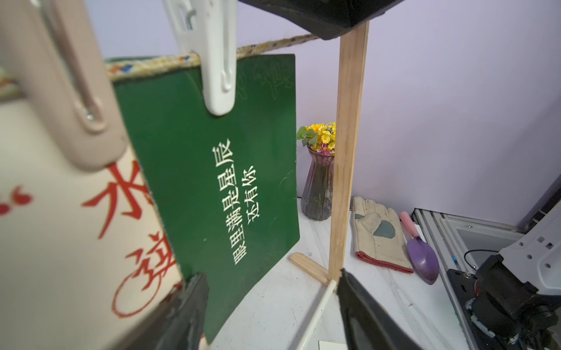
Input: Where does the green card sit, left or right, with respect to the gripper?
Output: Left
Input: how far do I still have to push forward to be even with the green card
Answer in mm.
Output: 27 millimeters
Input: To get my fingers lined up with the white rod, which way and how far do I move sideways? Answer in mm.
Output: Right by 118 millimeters
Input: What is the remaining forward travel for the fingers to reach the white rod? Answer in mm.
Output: 206 millimeters
